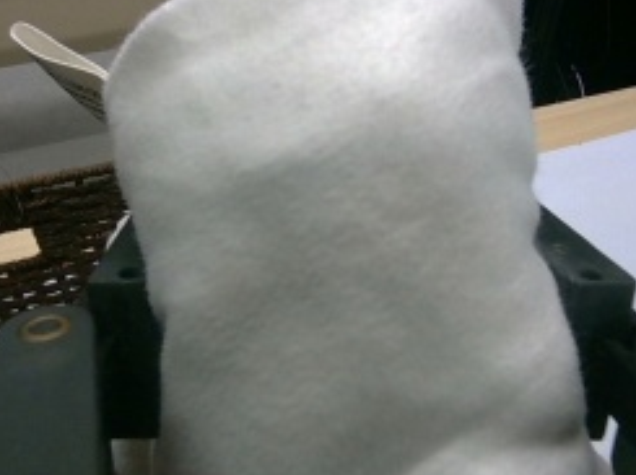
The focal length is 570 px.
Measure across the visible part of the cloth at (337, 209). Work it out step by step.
Actual size ~ 4.7 cm
Endpoints: (139, 237), (530, 183)
Size in the image = sqrt((530 - 139)**2 + (237 - 183)**2) = 395 px
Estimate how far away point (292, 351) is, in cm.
6.2
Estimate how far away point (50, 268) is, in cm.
32.4
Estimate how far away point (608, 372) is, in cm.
7.5
